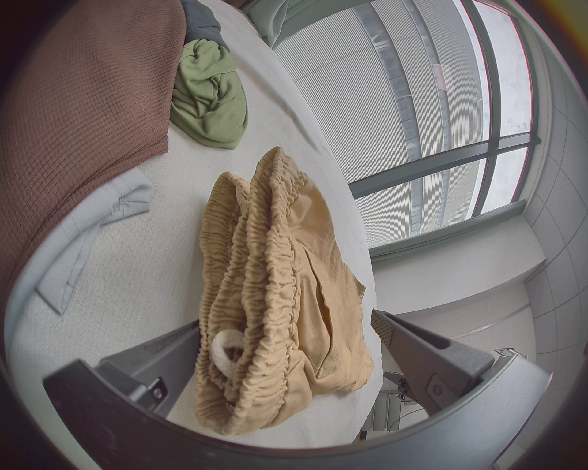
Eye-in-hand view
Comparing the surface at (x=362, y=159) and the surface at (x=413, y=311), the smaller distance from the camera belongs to the surface at (x=362, y=159).
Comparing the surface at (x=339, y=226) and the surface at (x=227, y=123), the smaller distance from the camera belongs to the surface at (x=227, y=123).
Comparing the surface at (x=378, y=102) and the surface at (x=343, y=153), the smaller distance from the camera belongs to the surface at (x=378, y=102).
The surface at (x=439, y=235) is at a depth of 1521 millimetres.
